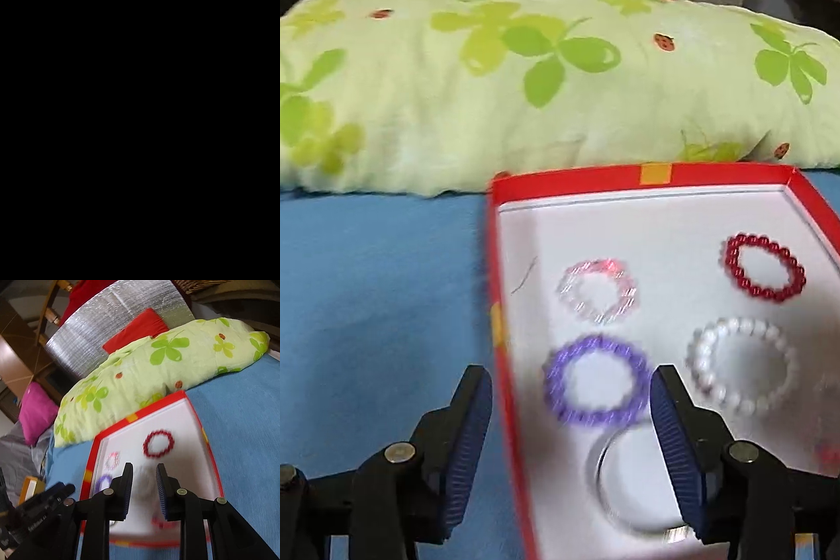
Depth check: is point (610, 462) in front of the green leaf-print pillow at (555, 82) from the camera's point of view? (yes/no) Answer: yes
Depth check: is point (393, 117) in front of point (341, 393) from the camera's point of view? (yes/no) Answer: no
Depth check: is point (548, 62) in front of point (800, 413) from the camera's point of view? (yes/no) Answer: no
